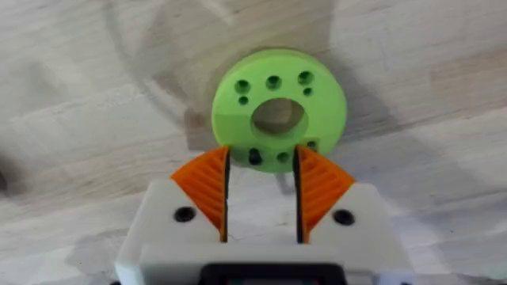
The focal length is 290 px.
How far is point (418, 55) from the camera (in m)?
0.186
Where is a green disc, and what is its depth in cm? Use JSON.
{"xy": [277, 74], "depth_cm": 17.1}
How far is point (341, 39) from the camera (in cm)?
18.0
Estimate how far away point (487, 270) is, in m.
0.315
